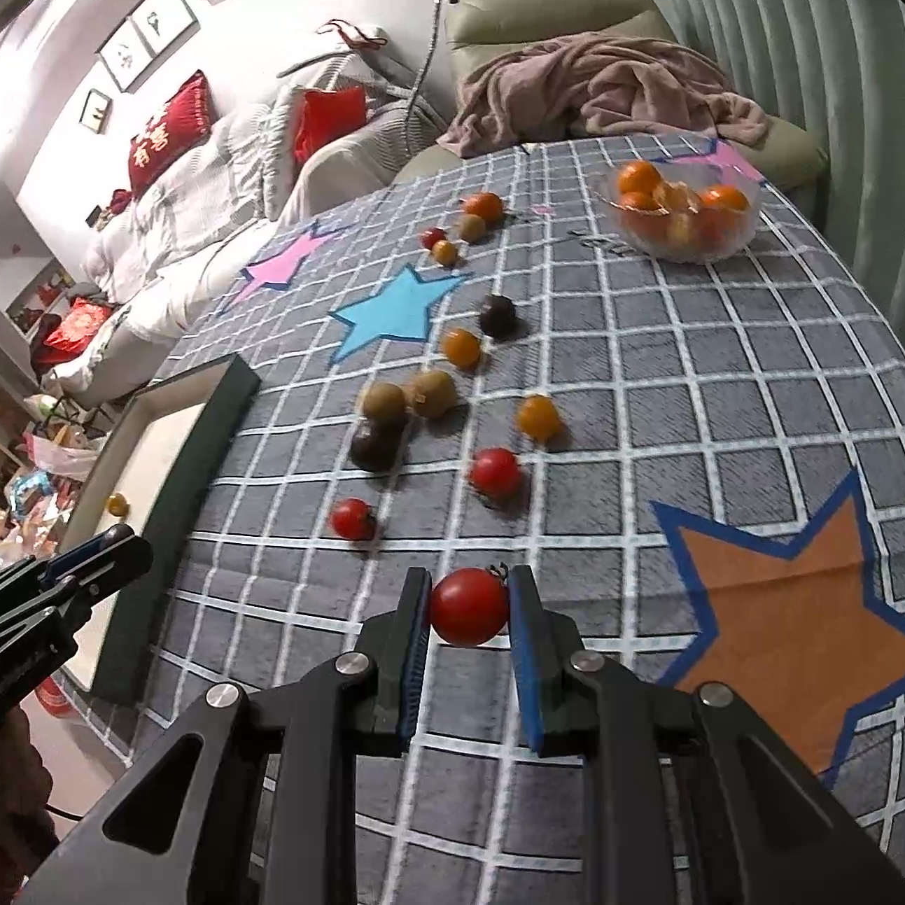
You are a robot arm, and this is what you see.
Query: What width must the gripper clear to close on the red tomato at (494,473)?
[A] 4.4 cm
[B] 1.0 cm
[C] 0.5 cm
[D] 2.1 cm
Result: D
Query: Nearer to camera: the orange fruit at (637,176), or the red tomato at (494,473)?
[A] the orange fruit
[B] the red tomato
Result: B
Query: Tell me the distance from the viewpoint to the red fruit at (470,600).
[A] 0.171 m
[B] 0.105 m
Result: B
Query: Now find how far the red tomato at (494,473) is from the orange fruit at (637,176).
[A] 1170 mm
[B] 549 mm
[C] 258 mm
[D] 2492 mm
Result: C
